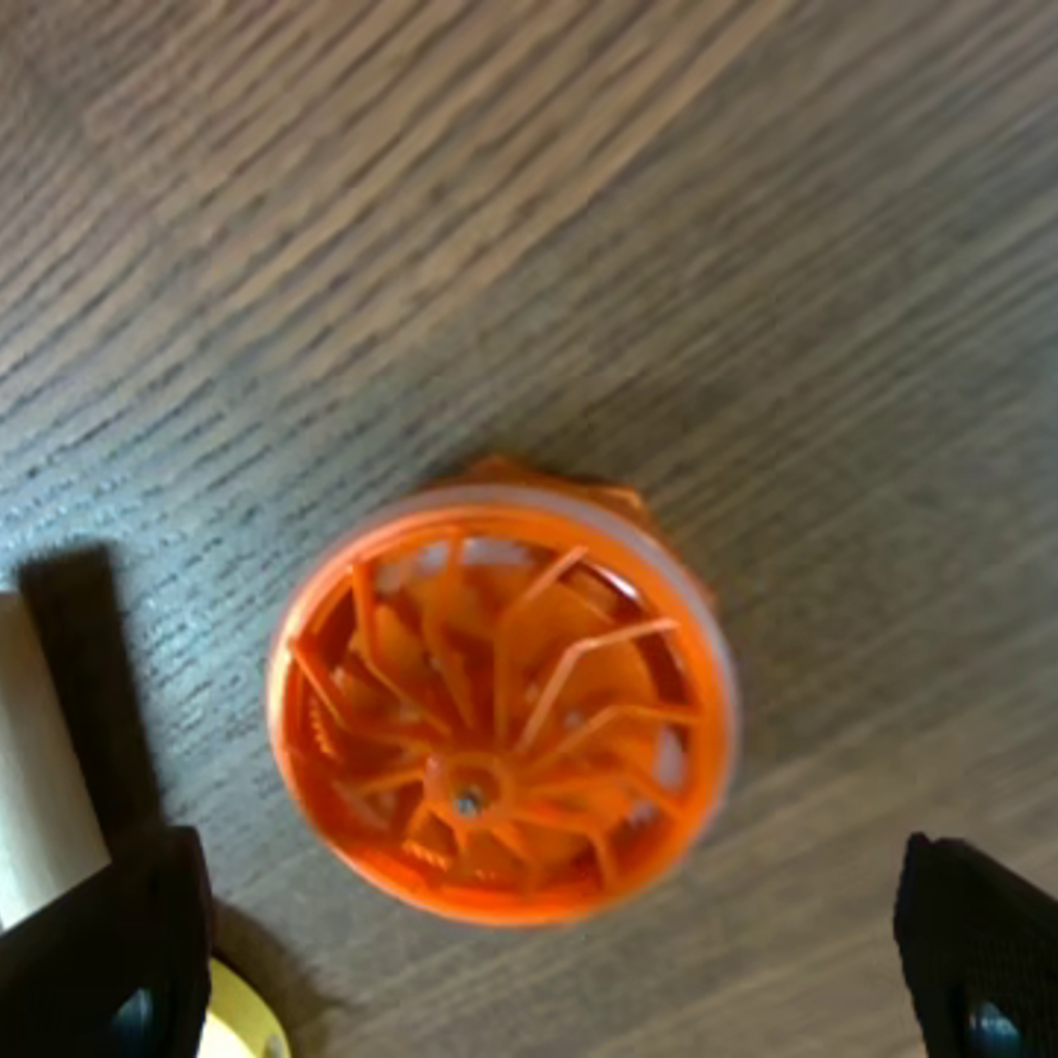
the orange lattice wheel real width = 5 centimeters
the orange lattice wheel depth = 10 centimeters
